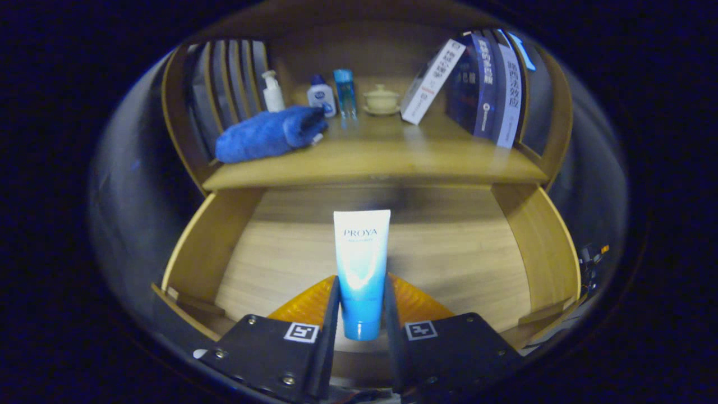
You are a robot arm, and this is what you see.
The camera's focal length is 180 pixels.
**I'd like to know which is nearer the camera: the point at x=381, y=160 or the white-and-blue tube at x=361, y=264. Answer in JSON.**
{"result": "white-and-blue tube"}

**Looking at this photo, is the blue bottle at x=344, y=91 or the folded blue towel at x=268, y=134 farther from where the picture was taken? Answer in JSON.**
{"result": "blue bottle"}

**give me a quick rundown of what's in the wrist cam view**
The gripper is holding a white-and-blue PROYA tube over an open, empty-looking wooden drawer. On the wooden surface behind it are a blue towel, a few small bottles, a lidded cream-colored pot and some books. The surroundings outside the furniture are mostly dark.

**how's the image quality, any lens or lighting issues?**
Strong fisheye distortion with dark edges, and the image is a bit soft.

**Is the spot at pixel x=457, y=178 nearer the camera than the small white bottle at x=321, y=96, or is it the reverse? Answer in JSON.**
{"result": "spot at pixel x=457, y=178"}

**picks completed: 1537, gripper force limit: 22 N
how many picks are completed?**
1537 picks

